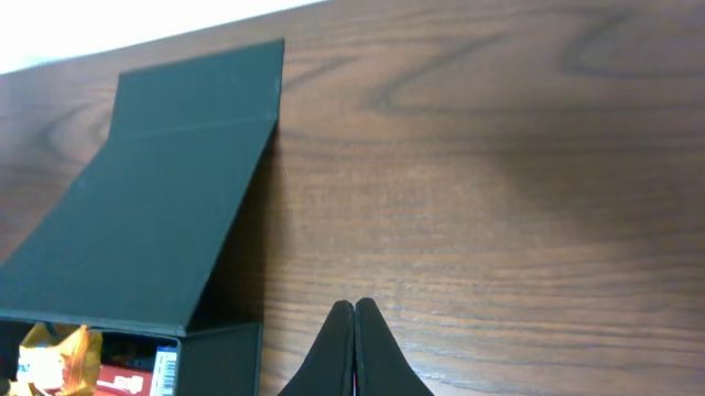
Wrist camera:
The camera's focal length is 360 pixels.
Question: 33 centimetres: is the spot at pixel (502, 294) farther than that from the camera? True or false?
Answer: false

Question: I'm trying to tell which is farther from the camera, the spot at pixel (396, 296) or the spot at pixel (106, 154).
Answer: the spot at pixel (106, 154)

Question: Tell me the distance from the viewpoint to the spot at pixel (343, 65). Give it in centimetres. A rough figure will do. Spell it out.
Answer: thirty centimetres

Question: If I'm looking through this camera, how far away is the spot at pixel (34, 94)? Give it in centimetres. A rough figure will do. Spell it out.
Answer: forty-three centimetres

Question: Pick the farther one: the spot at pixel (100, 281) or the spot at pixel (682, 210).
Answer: the spot at pixel (100, 281)

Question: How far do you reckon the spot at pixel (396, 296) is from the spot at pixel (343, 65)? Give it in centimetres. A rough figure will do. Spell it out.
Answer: nineteen centimetres

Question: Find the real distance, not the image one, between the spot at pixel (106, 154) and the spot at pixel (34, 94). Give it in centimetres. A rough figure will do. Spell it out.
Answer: nineteen centimetres

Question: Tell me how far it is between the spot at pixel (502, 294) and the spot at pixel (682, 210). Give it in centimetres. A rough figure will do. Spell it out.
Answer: eleven centimetres

